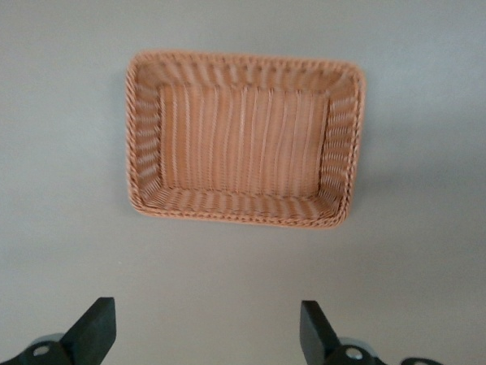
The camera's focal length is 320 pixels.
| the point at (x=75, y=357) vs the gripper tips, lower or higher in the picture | Lower. |
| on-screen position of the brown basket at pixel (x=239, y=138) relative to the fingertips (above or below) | Above. |
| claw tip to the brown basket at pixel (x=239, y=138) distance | 39.4 cm. |
